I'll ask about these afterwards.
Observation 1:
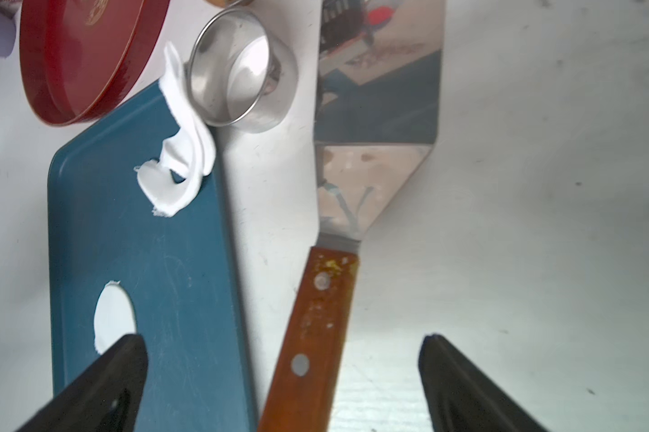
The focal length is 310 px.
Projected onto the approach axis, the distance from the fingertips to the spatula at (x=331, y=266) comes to 4 cm.
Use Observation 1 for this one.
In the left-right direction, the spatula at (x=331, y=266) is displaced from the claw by 2 cm to the right.
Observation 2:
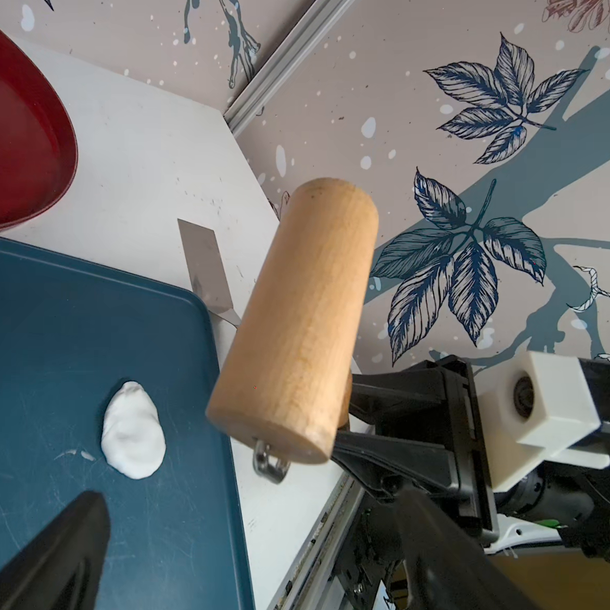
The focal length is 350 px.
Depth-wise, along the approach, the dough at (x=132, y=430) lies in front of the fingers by 17 cm.
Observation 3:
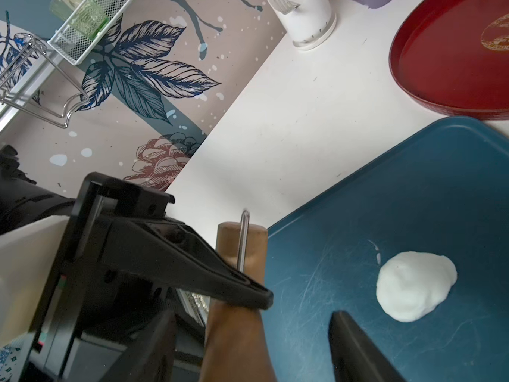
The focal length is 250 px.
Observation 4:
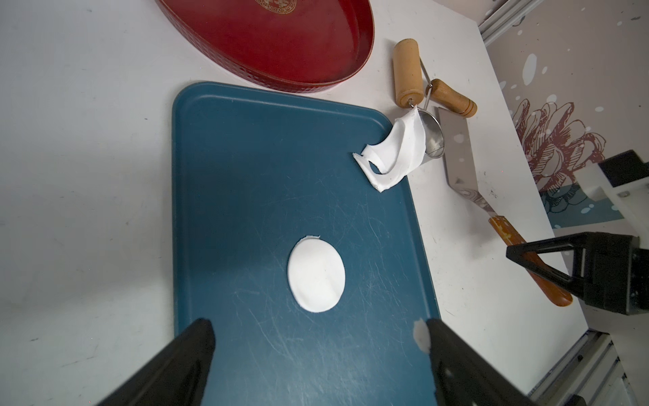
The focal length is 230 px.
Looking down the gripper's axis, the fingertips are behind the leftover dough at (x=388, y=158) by 23 cm.
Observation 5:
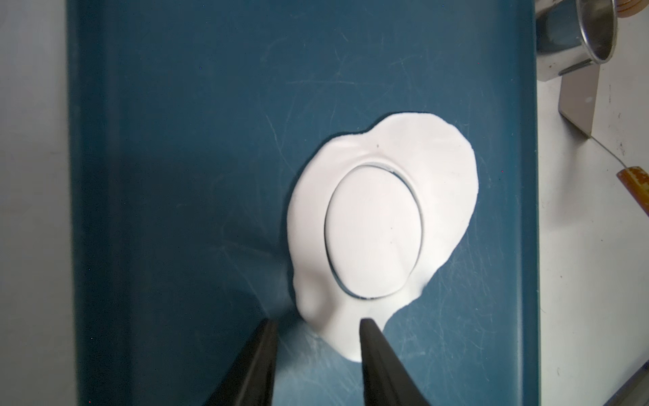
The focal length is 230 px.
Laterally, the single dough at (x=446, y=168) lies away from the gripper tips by 8 cm to the right.
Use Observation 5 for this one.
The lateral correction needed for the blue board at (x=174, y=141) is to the left.
